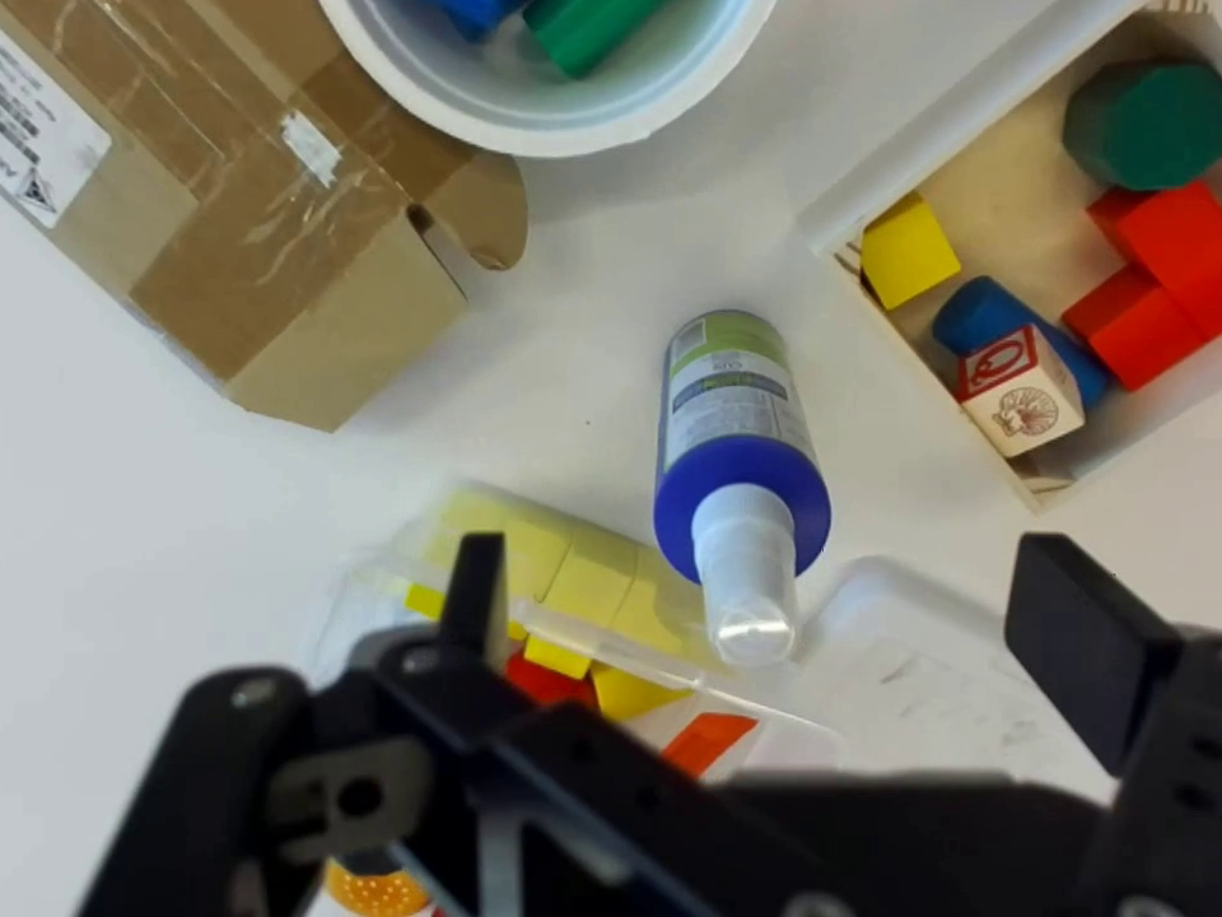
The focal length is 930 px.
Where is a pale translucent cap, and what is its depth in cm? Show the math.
Pixel: (740, 520)
Edges: (701, 577), (795, 572)
Apparent size = √((795 − 701)² + (577 − 572)²) = 94 px
True size ≈ 2.4 cm
Depth = focal length × true size ÷ apparent size = 930 × 2.4 ÷ 94 = 23.7 cm
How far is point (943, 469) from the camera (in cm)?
40.6
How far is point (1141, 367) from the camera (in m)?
0.346
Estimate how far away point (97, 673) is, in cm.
50.6
